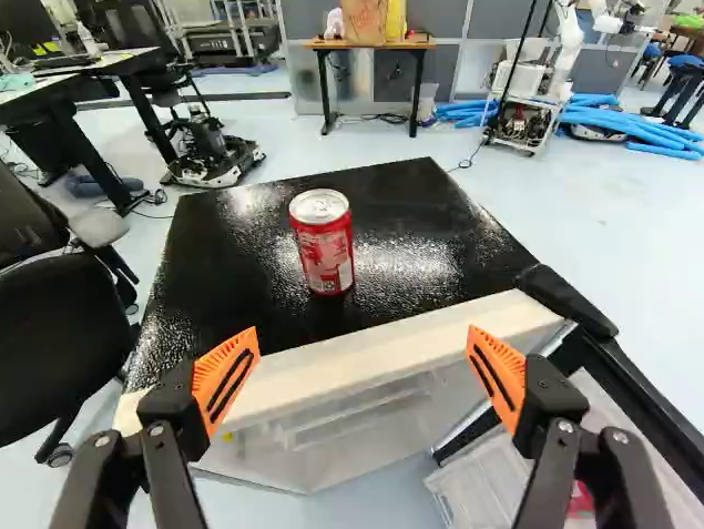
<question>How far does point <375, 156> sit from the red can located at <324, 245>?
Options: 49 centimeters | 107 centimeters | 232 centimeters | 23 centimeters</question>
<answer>232 centimeters</answer>
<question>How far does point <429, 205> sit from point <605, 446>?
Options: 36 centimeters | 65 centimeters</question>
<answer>36 centimeters</answer>
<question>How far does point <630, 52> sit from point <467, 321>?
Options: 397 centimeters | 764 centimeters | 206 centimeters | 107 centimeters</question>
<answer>397 centimeters</answer>
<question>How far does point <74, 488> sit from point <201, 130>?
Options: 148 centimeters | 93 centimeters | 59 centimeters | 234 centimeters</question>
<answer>234 centimeters</answer>
